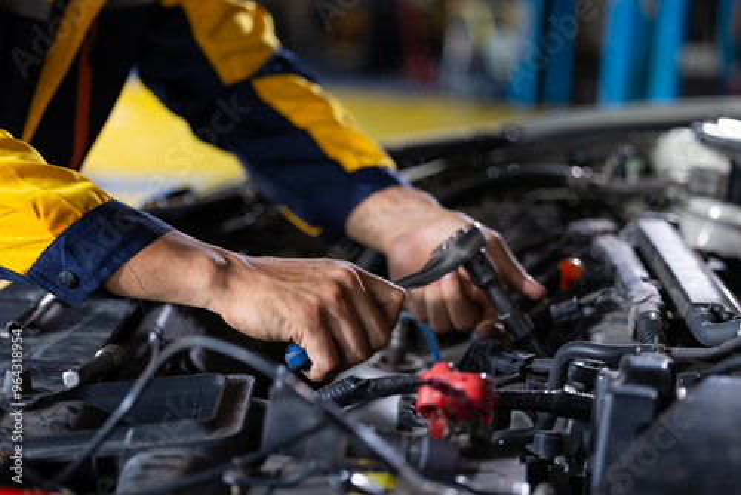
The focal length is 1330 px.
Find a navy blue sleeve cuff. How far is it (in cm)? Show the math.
Pixel: (94, 251)
Edge pixels: (36, 285), (150, 215)
Size in the image = √((150 - 36)² + (285 - 215)²) = 134 px
Actual size ≈ 11.5 cm
Distance from the camera = focal length · actual size / size in the image = 1330 · 11.5 / 134 = 114.1 cm
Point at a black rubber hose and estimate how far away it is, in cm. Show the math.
Pixel: (368, 389)
Edge pixels: (316, 394), (418, 383)
Size in the image = √((418 - 316)² + (394 - 383)²) = 103 px
Actual size ≈ 8.8 cm
Distance from the camera = focal length · actual size / size in the image = 1330 · 8.8 / 103 = 113.6 cm
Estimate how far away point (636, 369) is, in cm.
101.3
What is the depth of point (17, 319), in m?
1.279
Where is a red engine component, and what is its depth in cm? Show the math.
Pixel: (454, 397)
Edge pixels: (417, 399), (495, 396)
Size in the image = √((495 - 417)² + (399 - 396)²) = 78 px
Actual size ≈ 6.1 cm
Distance from the camera = focal length · actual size / size in the image = 1330 · 6.1 / 78 = 104.0 cm
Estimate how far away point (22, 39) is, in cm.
138.3
